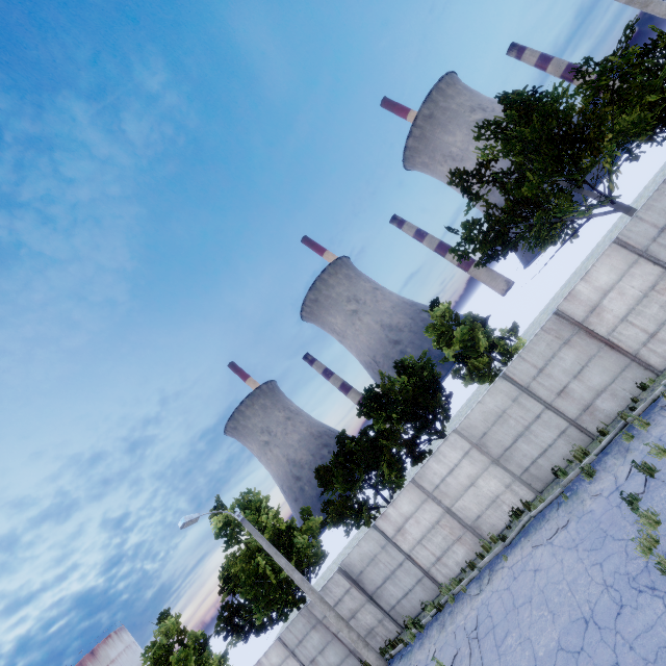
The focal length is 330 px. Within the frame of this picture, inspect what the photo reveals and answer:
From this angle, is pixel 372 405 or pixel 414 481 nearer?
pixel 414 481

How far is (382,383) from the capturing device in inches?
754

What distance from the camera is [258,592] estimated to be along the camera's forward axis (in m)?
17.1

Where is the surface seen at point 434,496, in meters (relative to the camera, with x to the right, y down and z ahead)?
(4.23, 6.83, 13.87)

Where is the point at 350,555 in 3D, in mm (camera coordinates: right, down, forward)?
(794, 10279, 15406)

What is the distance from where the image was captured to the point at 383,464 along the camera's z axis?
18469mm

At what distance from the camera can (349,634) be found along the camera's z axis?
14148mm

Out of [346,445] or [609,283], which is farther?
[346,445]

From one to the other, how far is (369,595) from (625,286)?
1627 cm

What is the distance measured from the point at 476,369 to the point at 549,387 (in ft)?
17.3

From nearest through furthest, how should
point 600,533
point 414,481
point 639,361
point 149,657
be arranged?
1. point 600,533
2. point 639,361
3. point 414,481
4. point 149,657

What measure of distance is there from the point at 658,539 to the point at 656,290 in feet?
25.6

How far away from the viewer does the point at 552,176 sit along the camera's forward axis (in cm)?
1233

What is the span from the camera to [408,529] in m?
14.4

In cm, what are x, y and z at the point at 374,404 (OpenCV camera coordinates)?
(231, 401, 1872)

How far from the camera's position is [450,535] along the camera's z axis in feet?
45.1

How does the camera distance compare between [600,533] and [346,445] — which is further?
[346,445]

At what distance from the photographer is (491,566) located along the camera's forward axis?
478 inches

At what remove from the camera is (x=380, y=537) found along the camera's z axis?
1484 cm

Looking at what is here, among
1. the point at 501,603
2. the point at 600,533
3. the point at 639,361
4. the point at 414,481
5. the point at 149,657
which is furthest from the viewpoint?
the point at 149,657

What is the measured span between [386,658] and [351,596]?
2.50 m

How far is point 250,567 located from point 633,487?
19.1 meters

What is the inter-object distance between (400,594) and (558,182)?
19.8 meters
